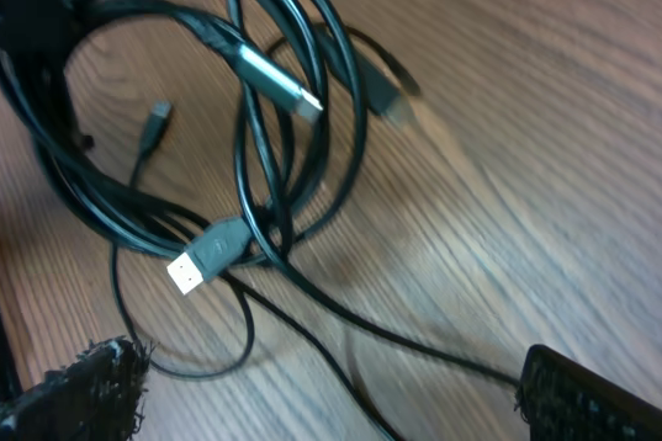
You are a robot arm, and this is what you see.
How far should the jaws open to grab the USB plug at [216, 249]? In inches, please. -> about 0.6 in
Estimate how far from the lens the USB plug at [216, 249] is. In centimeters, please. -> about 15.1 cm
